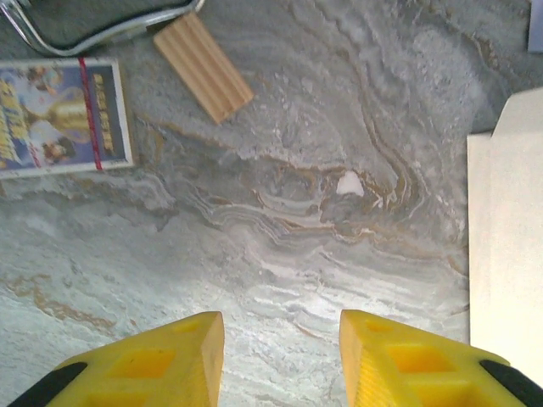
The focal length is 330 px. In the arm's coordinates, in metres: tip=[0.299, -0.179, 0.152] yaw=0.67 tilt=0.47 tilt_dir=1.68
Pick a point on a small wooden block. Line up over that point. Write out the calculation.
Small wooden block: at (203, 56)
Where the gripper would land: (228, 245)
Gap right in the picture ≈ -0.016 m
Gap up in the picture ≈ 0.117 m
Picture right, in the arm's axes = (cos(yaw), sin(yaw)) = (cos(0.67), sin(0.67)) = (0.784, 0.621)
Picture up, in the arm's axes = (-sin(yaw), cos(yaw)) = (-0.621, 0.784)
Move = gap right * picture right + gap up * picture up = -0.016 * (0.784, 0.621) + 0.117 * (-0.621, 0.784) = (-0.085, 0.082) m
New position = tip + move = (0.299, -0.179) + (-0.085, 0.082) = (0.214, -0.097) m
Length of the move = sqrt((-0.085)^2 + 0.082^2) = 0.118 m
Lined up before moving (within 0.02 m)? 0.118 >= 0.02, so no
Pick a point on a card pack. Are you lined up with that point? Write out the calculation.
Card pack: at (59, 114)
Where the gripper would land: (228, 245)
Gap right in the picture ≈ -0.093 m
Gap up in the picture ≈ 0.080 m
Picture right, in the arm's axes = (cos(yaw), sin(yaw)) = (cos(0.67), sin(0.67)) = (0.784, 0.621)
Picture up, in the arm's axes = (-sin(yaw), cos(yaw)) = (-0.621, 0.784)
Move = gap right * picture right + gap up * picture up = -0.093 * (0.784, 0.621) + 0.080 * (-0.621, 0.784) = (-0.123, 0.005) m
New position = tip + move = (0.299, -0.179) + (-0.123, 0.005) = (0.176, -0.174) m
Length of the move = sqrt((-0.123)^2 + 0.005^2) = 0.123 m
Lined up (within 0.02 m)? 0.123 >= 0.02, so no
